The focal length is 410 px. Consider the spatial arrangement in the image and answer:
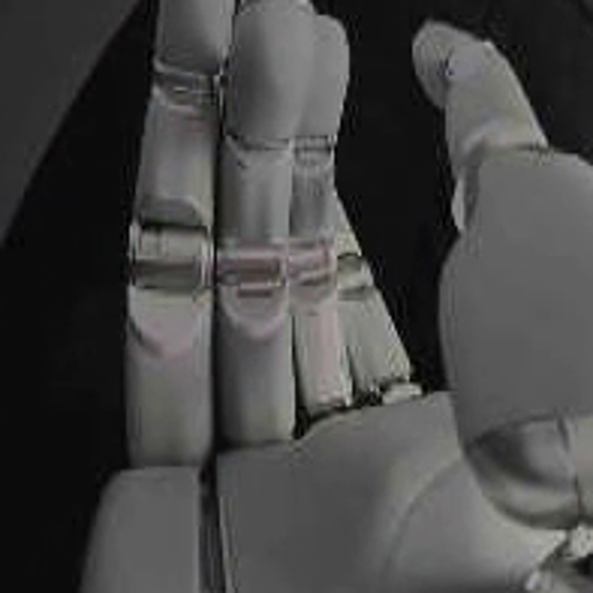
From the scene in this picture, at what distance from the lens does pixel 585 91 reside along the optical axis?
2.331 feet

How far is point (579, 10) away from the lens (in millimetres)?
710

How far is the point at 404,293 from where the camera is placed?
0.62 meters

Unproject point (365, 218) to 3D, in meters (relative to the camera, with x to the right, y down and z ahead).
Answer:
(0.104, -0.094, 0.606)

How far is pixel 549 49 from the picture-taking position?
0.69 m

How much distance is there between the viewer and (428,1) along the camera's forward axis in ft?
2.04

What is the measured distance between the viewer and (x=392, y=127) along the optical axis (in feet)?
2.01

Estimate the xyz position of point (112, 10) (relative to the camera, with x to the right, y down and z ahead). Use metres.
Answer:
(-0.130, -0.137, 0.232)

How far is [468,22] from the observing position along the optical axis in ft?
2.02

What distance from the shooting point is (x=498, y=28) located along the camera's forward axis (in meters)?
0.65

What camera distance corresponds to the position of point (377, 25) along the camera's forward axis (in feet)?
1.98
